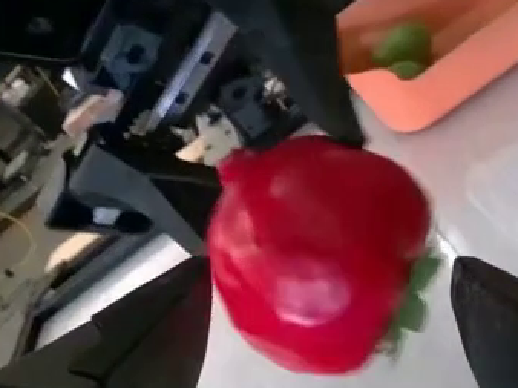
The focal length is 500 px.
the red tomato @ [318, 229] width across: 5.2 cm
the red tomato @ [318, 229] distance from viewpoint: 12.0 cm
